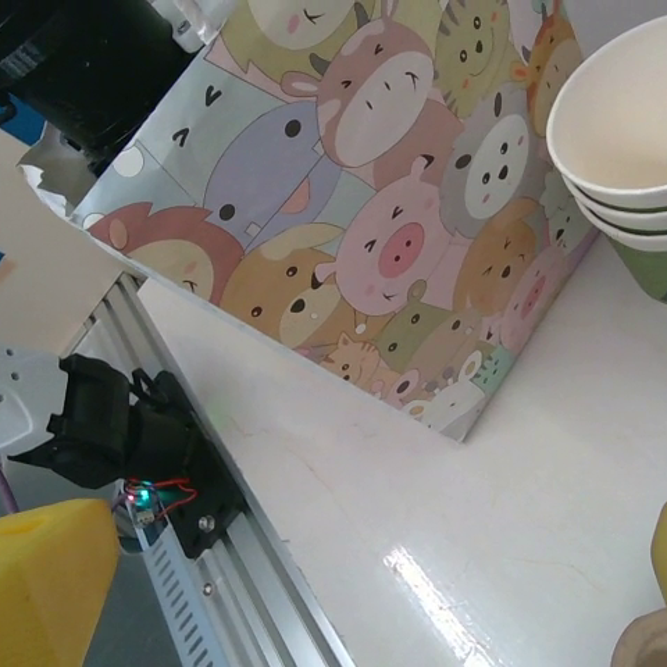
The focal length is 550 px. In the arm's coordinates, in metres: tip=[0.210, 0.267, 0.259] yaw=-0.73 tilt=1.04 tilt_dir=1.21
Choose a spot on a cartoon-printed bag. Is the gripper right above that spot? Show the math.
Cartoon-printed bag: pixel (341, 179)
Going straight down, the gripper lands at: (633, 582)
Offset right in the image ~ -0.042 m
Offset up in the image ~ 0.128 m
Image right, in the arm's axes = (cos(yaw), sin(yaw)) = (cos(-0.73), sin(-0.73)) = (0.745, -0.667)
Image up, in the arm's axes = (-sin(yaw), cos(yaw)) = (0.667, 0.745)
Move = offset right * image right + offset up * image up = -0.042 * (0.745, -0.667) + 0.128 * (0.667, 0.745) = (0.054, 0.123) m
Goal = tip + move = (0.210, 0.267) + (0.054, 0.123) = (0.264, 0.390) m
Distance to move = sqrt(0.054**2 + 0.123**2) = 0.134 m
Lined up (within 0.02 m)? 0.134 >= 0.02, so no
